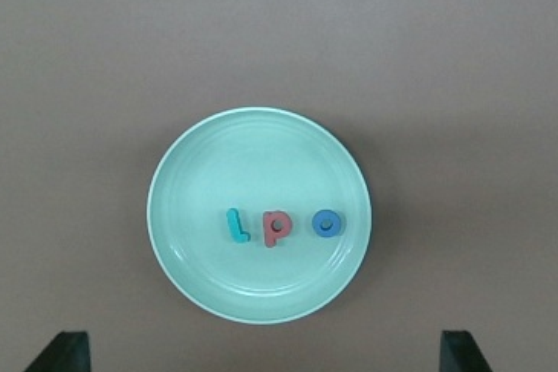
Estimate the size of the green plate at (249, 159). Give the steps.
True span ~ 19.7 cm
Edge pixels: (147, 215), (370, 215)
Span in pixels = 370 - 147 = 223 px
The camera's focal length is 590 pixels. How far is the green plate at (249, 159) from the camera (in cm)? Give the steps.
Distance = focal length * true span / span in pixels = 590 * 19.7 / 223 = 52.1 cm
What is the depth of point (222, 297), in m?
0.540
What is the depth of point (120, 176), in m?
0.546
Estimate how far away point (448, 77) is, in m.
0.522
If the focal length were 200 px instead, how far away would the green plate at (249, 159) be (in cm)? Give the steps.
Distance = focal length * true span / span in pixels = 200 * 19.7 / 223 = 17.7 cm
